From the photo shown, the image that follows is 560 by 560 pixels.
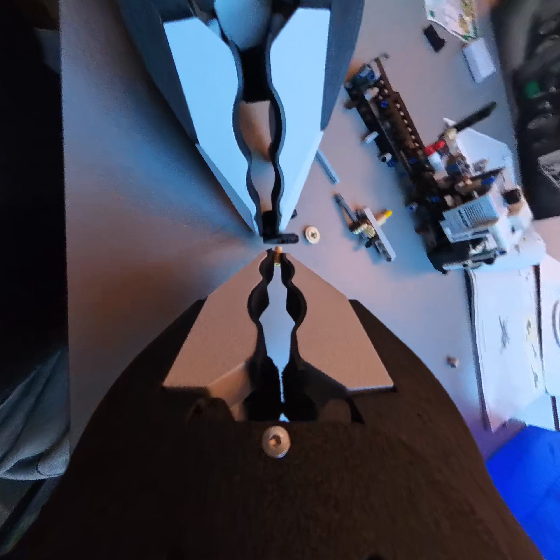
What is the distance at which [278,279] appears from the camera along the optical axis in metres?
0.170

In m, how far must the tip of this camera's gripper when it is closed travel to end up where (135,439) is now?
0.116

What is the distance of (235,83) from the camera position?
102mm

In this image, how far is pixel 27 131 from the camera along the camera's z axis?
0.373 ft

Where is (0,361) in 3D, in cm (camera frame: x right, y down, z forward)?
(-13.4, 3.9, 11.2)

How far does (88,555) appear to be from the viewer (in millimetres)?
37

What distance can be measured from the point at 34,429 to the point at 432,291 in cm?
42.5

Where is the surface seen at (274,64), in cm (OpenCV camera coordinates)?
(-0.2, -9.1, 9.9)

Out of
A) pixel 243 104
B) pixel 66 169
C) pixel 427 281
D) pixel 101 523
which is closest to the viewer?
pixel 101 523

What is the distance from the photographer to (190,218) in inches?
5.73

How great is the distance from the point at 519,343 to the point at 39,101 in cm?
53.4

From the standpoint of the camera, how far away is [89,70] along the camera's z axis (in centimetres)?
12.7

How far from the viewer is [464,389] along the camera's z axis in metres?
0.264

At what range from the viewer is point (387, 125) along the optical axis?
8.88 inches

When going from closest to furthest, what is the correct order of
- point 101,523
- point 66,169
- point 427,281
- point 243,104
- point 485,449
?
point 101,523, point 66,169, point 243,104, point 427,281, point 485,449

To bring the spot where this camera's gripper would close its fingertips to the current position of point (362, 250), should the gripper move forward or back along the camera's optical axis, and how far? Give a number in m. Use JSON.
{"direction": "forward", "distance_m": 0.058}

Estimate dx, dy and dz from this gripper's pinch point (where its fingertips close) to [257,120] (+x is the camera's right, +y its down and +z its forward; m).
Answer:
(-0.016, -0.102, 0.021)

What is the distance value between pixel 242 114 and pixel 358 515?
0.207 m

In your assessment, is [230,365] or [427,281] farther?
[427,281]

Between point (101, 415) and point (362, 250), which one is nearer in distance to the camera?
point (101, 415)

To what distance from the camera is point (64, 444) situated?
250 millimetres

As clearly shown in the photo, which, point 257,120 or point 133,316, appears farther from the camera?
point 257,120

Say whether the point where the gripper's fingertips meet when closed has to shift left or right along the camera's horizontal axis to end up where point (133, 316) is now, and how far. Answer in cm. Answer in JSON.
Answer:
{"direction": "left", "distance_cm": 7.9}

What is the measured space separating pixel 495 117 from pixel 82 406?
585mm

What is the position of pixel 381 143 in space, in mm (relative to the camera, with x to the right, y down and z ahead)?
(98, -133, 228)

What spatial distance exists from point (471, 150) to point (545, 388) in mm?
370

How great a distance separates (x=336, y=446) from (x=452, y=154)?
266 millimetres
